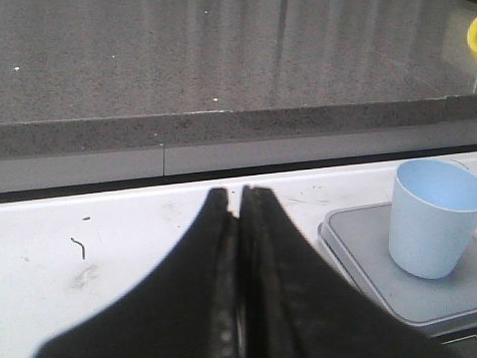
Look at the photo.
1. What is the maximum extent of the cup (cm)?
10.2 centimetres
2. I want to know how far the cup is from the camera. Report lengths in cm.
38.4 centimetres
